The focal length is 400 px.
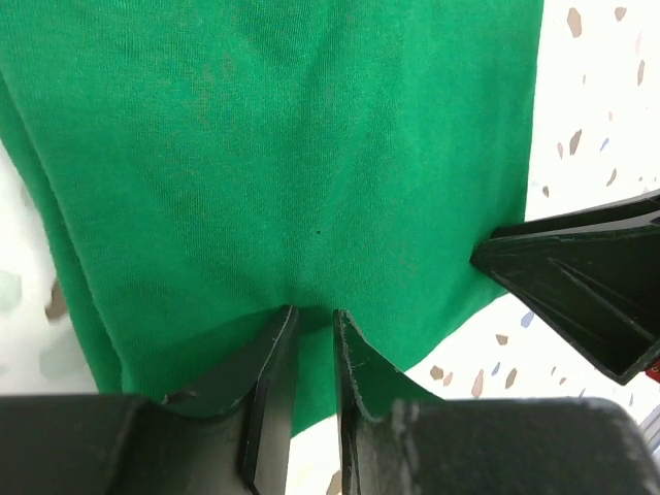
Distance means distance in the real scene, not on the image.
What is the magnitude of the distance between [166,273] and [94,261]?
0.019m

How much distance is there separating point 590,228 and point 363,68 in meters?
0.111

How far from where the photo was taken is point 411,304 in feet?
0.597

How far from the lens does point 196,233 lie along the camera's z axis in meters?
0.120

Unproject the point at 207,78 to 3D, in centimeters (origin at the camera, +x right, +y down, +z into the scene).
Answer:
(-3.7, -4.9, 11.4)

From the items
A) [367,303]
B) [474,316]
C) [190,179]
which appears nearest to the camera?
[190,179]

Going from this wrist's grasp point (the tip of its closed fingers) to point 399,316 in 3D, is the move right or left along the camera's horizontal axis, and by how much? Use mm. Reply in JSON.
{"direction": "right", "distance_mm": 36}

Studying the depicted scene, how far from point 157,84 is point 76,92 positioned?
1.9cm

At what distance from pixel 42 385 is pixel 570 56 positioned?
0.982 ft

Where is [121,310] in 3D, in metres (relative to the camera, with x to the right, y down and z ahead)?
(-0.059, 0.017, 0.110)

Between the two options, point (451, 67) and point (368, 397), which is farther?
point (451, 67)

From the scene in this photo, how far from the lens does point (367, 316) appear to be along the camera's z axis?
0.168 meters

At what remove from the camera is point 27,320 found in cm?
10.5

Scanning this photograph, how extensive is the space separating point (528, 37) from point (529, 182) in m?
0.079

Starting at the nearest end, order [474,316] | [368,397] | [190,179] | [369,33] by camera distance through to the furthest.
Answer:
[368,397]
[190,179]
[369,33]
[474,316]

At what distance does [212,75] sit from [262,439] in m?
0.097

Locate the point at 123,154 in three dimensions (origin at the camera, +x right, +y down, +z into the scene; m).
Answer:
(-0.056, -0.025, 0.105)

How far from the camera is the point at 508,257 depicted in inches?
7.33

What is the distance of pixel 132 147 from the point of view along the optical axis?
10.6 centimetres

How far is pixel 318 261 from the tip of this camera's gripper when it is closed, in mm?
21

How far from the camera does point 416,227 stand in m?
0.176

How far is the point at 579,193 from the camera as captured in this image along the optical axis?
0.280m

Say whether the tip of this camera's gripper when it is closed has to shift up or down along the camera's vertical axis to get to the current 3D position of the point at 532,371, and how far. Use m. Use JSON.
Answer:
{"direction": "down", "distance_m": 0.063}

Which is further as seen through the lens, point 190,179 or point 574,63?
point 574,63

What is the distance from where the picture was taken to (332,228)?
0.495 ft

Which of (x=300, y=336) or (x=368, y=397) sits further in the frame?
(x=300, y=336)

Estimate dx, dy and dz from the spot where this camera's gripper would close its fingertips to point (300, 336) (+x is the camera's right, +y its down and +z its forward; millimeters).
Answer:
(-6, 8, 5)
